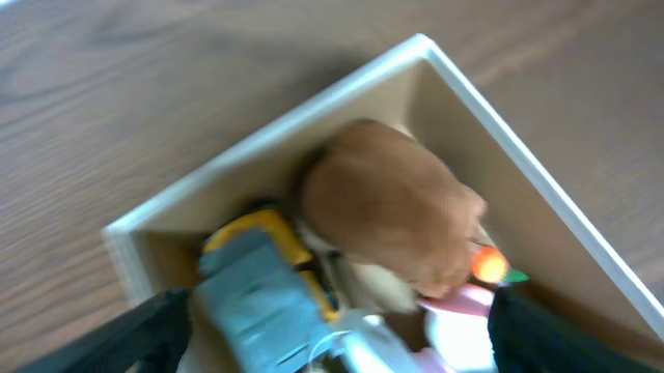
Query: From the wrist camera, does the box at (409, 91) show up left or right of the gripper?
Result: right
Query: Tell me whether the jaws would still fall short of the box once pushed 10 inches along their axis. (yes/no)
Result: no
Query: Camera frame question: should the TCP go up or down to point at the box?
Result: up
